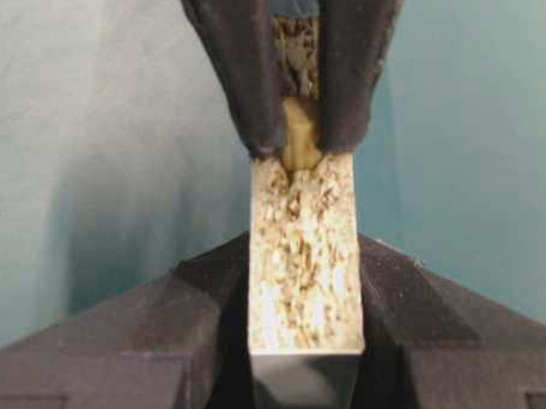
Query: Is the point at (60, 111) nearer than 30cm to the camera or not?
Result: Yes.
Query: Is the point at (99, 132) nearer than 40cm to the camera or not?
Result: Yes.
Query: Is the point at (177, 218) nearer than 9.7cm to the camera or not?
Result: No.
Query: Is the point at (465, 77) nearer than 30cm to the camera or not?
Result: Yes.
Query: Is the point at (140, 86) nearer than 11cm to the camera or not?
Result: No.
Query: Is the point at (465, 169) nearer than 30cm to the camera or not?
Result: Yes.
